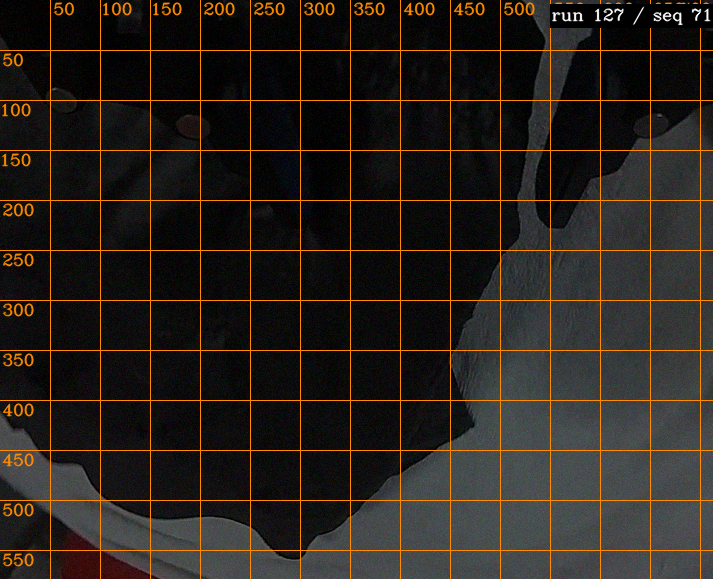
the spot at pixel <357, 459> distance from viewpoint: 7 inches
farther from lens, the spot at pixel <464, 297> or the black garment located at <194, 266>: the black garment located at <194, 266>
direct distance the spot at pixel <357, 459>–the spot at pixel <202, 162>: 5 inches
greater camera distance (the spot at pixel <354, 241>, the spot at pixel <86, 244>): the spot at pixel <86, 244>
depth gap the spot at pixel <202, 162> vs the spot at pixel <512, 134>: 1 inch
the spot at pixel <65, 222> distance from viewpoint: 5 inches
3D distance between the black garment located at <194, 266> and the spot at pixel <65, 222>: 2 inches
